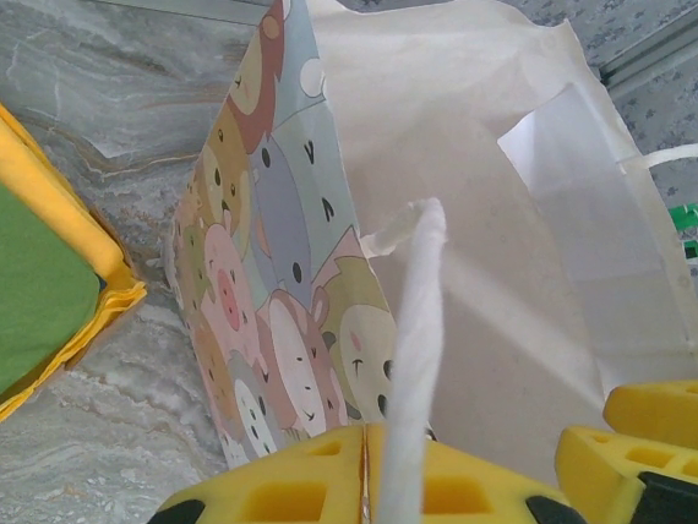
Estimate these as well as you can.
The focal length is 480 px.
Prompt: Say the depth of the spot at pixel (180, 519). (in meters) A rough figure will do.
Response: 0.06 m

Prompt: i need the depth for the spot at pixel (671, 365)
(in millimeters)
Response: 195 mm

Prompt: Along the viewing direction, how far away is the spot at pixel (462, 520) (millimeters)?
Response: 57 mm

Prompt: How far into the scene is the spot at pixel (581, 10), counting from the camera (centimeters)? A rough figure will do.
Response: 55 cm

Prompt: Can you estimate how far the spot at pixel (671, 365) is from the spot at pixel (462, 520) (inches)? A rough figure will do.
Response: 7 in

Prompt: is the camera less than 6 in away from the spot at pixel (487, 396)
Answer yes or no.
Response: no

